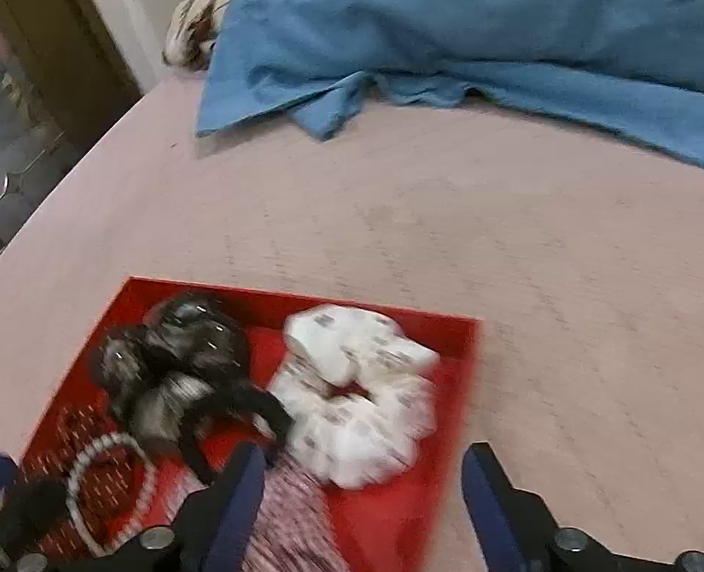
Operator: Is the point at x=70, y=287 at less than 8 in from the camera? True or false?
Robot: false
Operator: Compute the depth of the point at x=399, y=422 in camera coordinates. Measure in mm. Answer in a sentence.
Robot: The point at x=399, y=422 lies at roughly 180 mm from the camera.
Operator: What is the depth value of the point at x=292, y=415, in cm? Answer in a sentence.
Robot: The estimated depth of the point at x=292, y=415 from the camera is 19.8 cm.
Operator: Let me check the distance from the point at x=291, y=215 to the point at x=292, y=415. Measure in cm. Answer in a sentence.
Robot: The Euclidean distance from the point at x=291, y=215 to the point at x=292, y=415 measures 19.0 cm.
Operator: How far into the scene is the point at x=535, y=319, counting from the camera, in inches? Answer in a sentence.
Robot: The camera is separated from the point at x=535, y=319 by 9.2 in.
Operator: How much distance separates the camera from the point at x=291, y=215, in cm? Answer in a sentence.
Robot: The z-distance from the camera to the point at x=291, y=215 is 34.8 cm.
